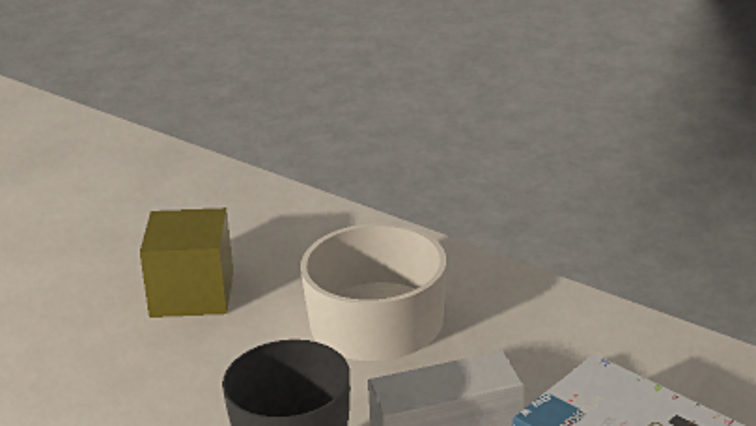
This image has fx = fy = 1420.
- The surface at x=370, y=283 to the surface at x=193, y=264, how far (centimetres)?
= 10.6
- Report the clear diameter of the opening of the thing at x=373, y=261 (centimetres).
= 7.5
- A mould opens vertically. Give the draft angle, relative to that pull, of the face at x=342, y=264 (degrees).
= 4
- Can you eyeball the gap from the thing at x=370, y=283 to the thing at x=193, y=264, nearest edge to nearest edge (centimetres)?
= 4.7
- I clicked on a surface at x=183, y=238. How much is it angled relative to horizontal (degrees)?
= 0
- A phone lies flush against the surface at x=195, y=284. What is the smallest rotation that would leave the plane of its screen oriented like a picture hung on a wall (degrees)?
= 0
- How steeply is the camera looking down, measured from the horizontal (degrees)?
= 31
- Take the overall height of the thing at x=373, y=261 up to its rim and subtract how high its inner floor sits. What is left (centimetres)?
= 3.7
